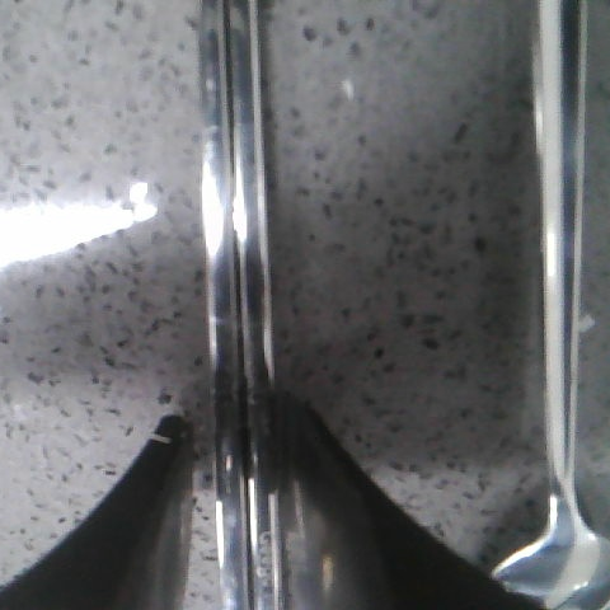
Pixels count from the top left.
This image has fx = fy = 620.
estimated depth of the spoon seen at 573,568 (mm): 135
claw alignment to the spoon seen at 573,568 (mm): right 70; down 32
